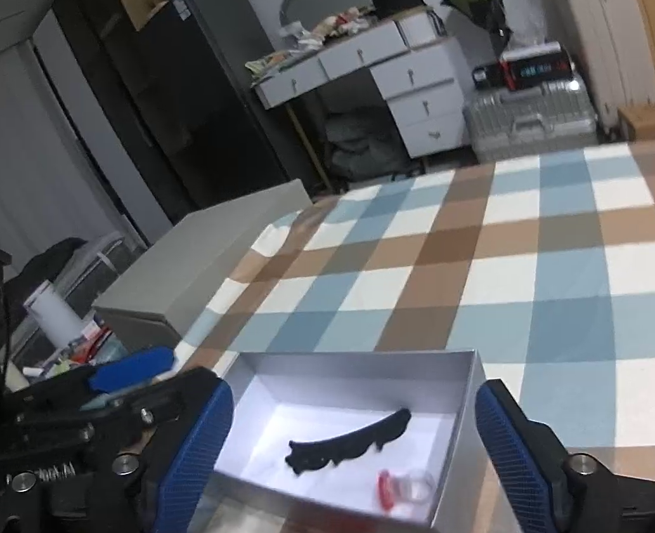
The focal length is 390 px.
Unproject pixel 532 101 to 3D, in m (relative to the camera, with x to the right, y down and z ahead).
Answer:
(0.677, -0.562, 1.098)

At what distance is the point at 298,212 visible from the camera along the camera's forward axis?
672 millimetres

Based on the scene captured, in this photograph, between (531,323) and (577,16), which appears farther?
(577,16)

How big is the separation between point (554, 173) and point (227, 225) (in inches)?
20.87

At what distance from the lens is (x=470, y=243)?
376 millimetres

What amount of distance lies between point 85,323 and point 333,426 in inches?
44.37

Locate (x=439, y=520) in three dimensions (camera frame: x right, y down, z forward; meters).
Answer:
(0.043, 0.101, 0.127)

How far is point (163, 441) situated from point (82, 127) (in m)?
3.419

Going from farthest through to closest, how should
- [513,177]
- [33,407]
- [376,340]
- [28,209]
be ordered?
[28,209]
[513,177]
[376,340]
[33,407]

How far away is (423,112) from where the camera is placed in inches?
61.45

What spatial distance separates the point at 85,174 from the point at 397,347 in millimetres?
3508

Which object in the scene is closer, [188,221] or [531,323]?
[531,323]

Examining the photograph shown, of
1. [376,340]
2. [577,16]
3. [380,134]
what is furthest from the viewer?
[380,134]

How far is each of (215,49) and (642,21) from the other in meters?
1.918

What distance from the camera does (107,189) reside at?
2.875m

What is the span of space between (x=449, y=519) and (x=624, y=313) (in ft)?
0.632

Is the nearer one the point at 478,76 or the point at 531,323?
the point at 531,323

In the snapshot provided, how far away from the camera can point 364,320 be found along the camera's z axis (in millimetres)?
358

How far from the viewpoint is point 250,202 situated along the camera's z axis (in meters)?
0.736

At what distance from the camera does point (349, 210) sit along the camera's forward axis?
59.4 cm

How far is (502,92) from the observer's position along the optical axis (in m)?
1.169

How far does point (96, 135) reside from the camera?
259.5cm

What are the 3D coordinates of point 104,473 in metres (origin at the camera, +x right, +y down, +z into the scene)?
(-0.051, 0.045, 0.068)
